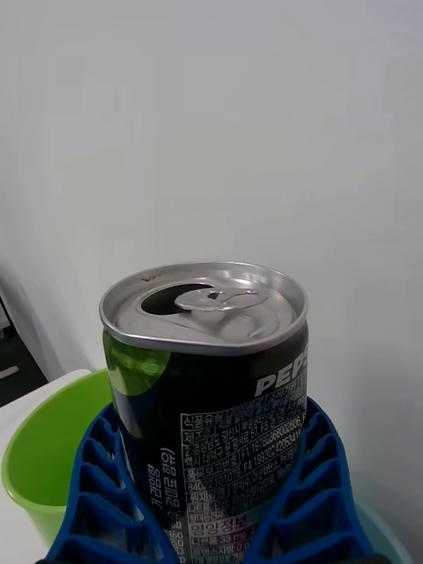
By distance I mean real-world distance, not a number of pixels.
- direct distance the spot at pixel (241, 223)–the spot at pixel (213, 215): 1.0 in
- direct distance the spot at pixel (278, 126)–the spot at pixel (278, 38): 1.4 in
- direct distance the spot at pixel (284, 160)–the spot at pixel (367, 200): 1.9 in
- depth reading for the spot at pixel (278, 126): 6.7 in
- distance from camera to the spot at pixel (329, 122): 5.9 in
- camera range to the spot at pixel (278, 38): 6.0 in
